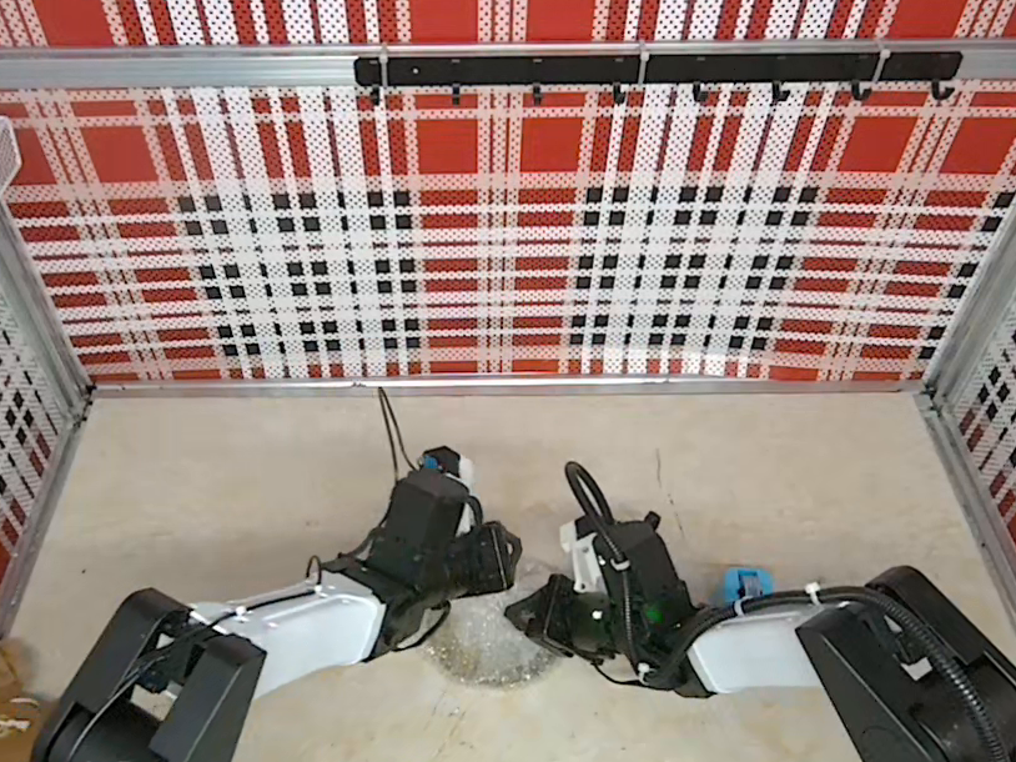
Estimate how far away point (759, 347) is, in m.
1.26
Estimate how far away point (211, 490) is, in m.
1.13
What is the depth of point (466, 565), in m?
0.85
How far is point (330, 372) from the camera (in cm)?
129.1
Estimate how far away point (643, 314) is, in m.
1.23
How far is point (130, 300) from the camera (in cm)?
117.2
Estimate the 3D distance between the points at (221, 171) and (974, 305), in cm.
93.6
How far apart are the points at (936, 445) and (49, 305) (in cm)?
116.0
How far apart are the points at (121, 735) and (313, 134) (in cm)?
71.2
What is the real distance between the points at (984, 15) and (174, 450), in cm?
100.7
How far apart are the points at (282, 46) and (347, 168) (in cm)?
15.4
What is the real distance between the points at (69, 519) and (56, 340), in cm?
24.4
